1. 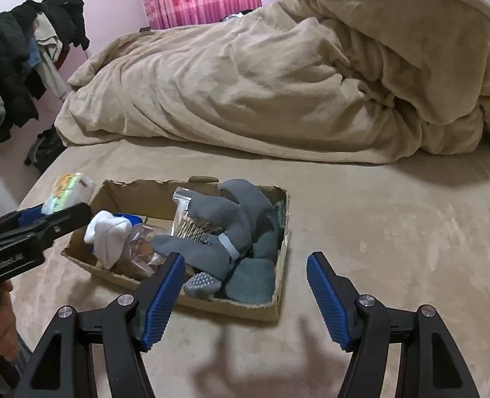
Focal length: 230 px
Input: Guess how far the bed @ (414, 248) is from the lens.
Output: 0.222m
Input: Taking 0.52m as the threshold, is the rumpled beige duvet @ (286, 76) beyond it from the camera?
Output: No
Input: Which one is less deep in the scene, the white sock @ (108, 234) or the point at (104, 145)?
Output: The white sock @ (108, 234)
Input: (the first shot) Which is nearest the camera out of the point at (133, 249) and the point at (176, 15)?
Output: The point at (133, 249)
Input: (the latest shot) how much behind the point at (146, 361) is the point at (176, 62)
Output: 0.196m
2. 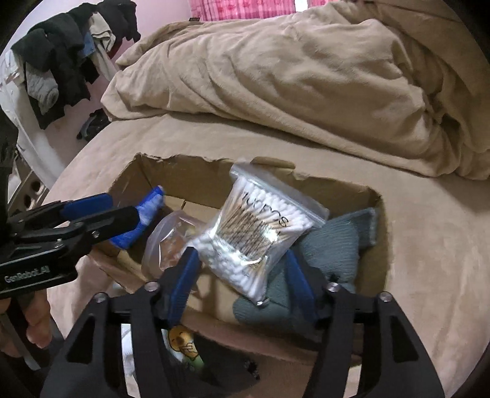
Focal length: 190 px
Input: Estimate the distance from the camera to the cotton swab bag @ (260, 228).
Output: 0.132m
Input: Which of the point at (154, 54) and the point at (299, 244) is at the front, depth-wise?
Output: The point at (299, 244)
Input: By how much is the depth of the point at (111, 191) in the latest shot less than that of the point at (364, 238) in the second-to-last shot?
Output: 0.083m
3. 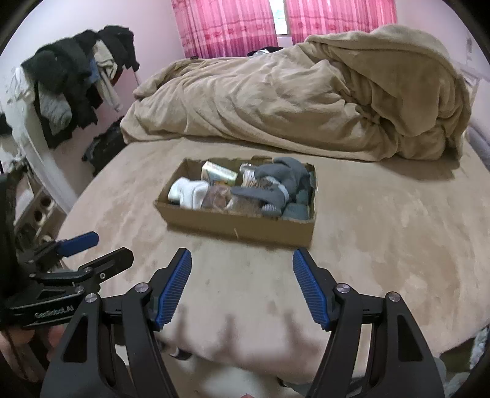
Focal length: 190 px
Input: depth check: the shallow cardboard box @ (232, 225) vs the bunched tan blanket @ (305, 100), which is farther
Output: The bunched tan blanket
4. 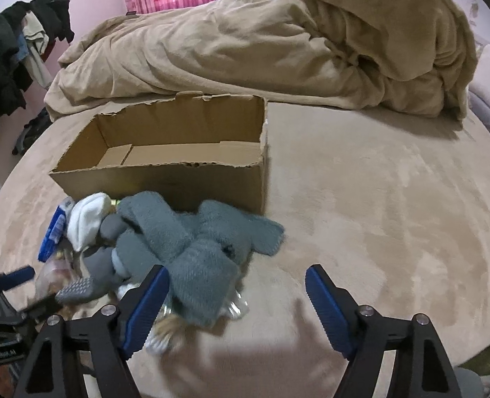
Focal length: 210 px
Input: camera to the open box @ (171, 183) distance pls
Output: 0.174m
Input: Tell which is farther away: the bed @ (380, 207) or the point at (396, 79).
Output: The point at (396, 79)
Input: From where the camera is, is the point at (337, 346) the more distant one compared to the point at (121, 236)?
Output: No
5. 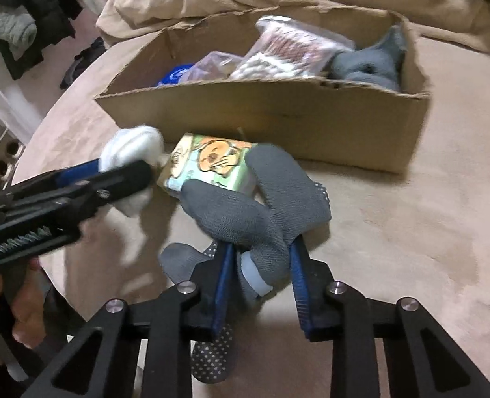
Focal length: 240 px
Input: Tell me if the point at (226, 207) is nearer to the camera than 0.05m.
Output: No
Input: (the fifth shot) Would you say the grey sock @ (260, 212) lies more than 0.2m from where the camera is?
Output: No
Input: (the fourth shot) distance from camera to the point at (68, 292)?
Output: 0.108m
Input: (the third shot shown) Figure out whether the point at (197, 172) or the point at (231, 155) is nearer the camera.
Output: The point at (197, 172)
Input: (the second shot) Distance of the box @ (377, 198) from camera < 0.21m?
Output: Yes
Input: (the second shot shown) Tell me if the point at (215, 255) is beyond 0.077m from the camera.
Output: Yes
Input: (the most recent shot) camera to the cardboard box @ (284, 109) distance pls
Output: 0.121m
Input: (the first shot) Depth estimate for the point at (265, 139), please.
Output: 0.360m
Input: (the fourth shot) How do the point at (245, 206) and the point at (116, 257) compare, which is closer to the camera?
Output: The point at (116, 257)
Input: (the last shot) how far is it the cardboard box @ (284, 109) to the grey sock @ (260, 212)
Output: 0.055m
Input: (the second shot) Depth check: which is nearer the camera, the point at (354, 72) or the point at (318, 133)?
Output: The point at (354, 72)
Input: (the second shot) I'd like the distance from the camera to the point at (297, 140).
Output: 0.274m
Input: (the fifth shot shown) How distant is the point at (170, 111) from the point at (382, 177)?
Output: 0.152m
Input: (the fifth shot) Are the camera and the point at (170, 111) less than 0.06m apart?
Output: No
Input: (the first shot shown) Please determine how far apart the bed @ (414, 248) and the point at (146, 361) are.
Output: 0.341m
